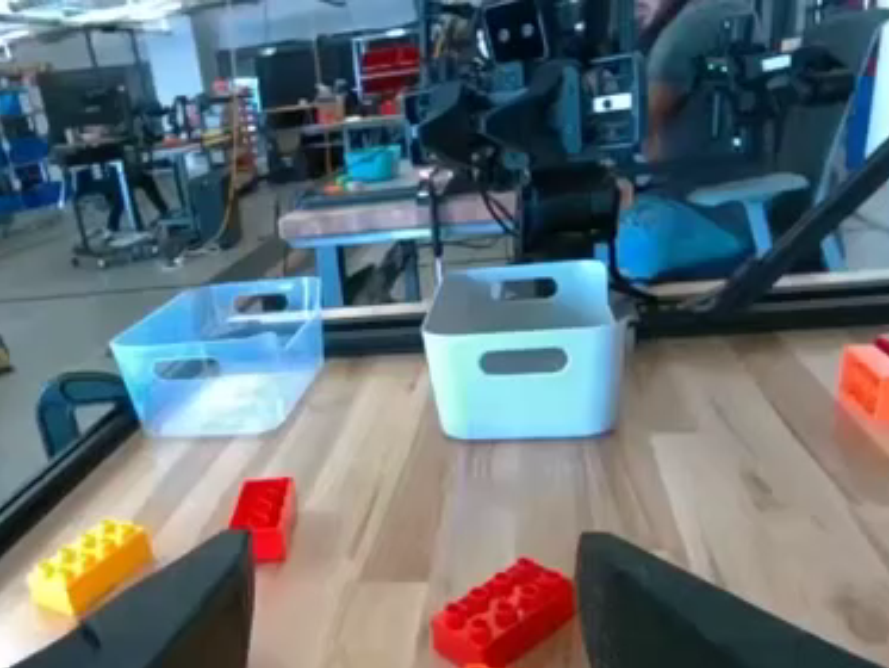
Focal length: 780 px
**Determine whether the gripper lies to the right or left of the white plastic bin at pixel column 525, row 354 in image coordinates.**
left

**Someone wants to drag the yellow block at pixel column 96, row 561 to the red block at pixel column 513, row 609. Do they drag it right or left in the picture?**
right

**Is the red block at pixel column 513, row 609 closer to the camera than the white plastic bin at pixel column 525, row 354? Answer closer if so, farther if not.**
closer

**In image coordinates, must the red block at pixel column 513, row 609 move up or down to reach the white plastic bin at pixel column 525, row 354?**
up

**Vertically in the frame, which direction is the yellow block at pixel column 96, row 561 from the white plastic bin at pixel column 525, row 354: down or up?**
down

